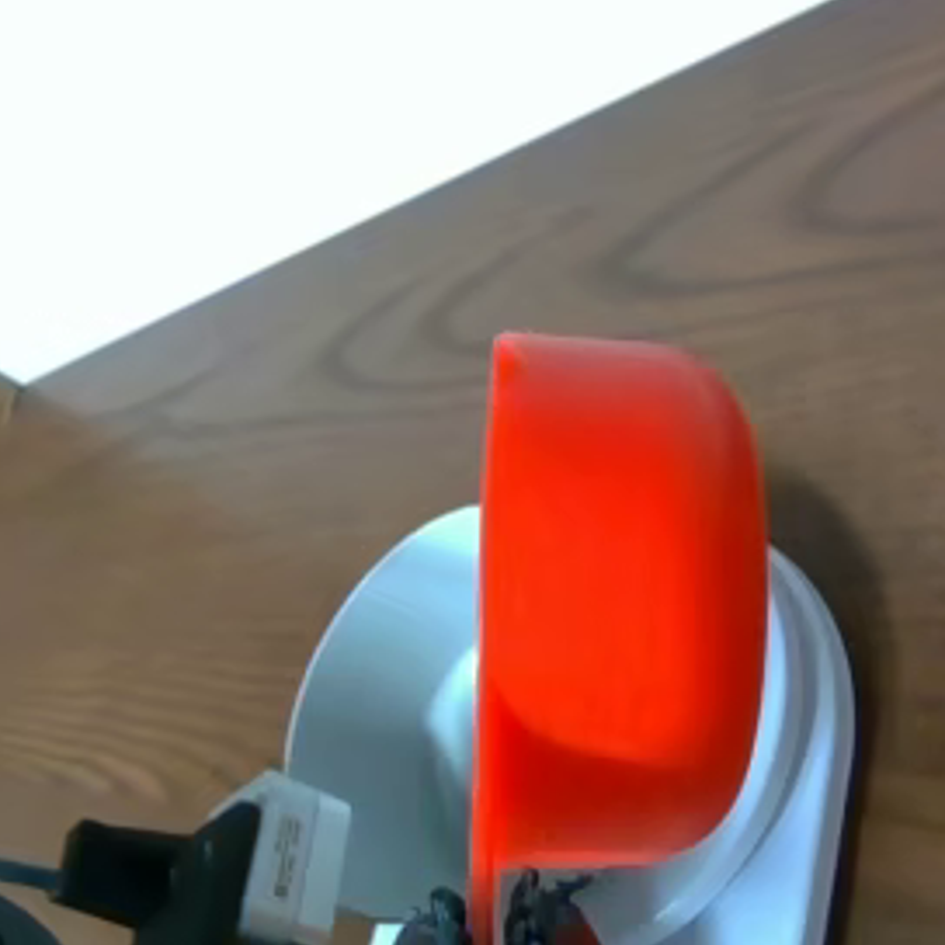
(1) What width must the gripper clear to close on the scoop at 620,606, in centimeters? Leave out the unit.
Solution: 2.5
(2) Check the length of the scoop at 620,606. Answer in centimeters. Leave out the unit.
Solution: 4.7
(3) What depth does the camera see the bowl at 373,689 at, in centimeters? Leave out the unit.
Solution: 35.3
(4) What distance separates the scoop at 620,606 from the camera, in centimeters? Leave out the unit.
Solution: 9.1
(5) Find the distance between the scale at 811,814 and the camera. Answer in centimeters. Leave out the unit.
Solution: 28.2
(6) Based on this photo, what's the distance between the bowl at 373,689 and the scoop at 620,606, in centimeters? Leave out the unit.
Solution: 26.7
